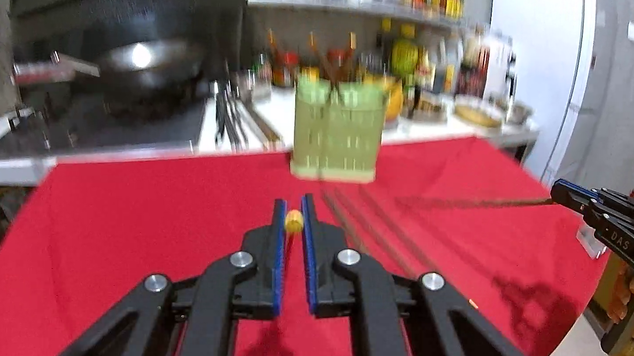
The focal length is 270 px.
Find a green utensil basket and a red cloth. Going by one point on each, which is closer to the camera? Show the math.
Green utensil basket: pixel (336, 135), depth ≈ 39.7 cm
Red cloth: pixel (101, 226), depth ≈ 28.6 cm
Depths: 28.6 < 39.7
Answer: red cloth
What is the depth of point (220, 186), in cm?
39.2
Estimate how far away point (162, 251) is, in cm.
27.2
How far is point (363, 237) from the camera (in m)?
0.314
